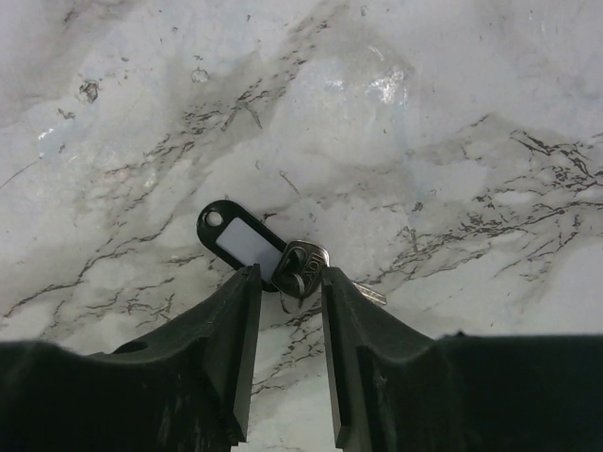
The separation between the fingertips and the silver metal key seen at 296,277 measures 0.011 meters.
